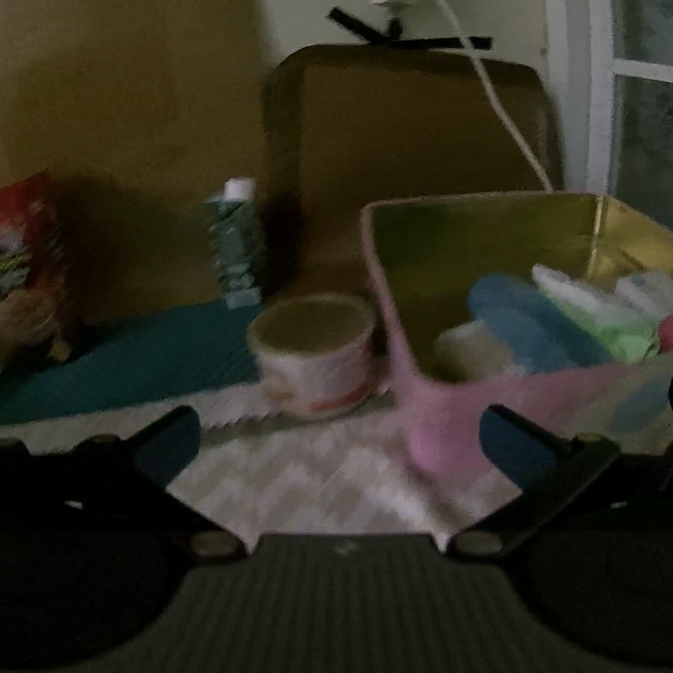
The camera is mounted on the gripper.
<question>Would turning the camera to the right make the red snack bag located at (17, 260) drift toward the edge of the frame?</question>
<answer>yes</answer>
<question>Moving the red snack bag located at (17, 260) which way, left or right, would make it less off-centre in the picture?</question>
<answer>right</answer>
